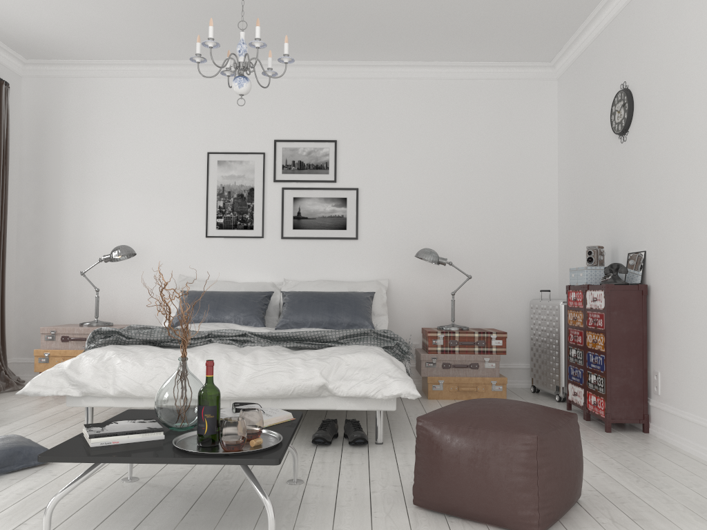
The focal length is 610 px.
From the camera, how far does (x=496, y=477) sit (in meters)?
2.22

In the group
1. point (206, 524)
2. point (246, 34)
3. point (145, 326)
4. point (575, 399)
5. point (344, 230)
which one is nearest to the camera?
point (206, 524)

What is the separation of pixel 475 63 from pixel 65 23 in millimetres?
3562

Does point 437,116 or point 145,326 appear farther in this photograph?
point 437,116

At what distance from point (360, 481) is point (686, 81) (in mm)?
2841

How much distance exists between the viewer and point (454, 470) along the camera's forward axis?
7.57 feet

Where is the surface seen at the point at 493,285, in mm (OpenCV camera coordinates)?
(1305, 190, 5717)

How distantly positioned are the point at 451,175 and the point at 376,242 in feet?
3.10

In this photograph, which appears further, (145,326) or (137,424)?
(145,326)

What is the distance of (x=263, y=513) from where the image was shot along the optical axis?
2.40 meters

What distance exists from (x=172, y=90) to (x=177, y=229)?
4.38 ft

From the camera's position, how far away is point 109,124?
5.83m

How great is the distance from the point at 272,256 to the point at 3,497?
136 inches

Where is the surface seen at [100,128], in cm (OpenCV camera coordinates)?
(-241, -130, 582)

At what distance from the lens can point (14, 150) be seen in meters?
5.74

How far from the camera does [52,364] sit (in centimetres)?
502

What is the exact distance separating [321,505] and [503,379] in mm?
2820

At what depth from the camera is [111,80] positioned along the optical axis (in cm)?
584

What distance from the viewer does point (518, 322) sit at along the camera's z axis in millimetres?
5699

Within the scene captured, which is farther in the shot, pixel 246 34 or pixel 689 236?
pixel 246 34

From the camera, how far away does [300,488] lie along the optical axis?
8.85ft

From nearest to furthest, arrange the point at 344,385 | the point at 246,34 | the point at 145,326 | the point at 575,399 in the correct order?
the point at 344,385
the point at 145,326
the point at 575,399
the point at 246,34

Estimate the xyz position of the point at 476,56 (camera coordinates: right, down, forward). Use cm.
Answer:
(112, -190, 558)
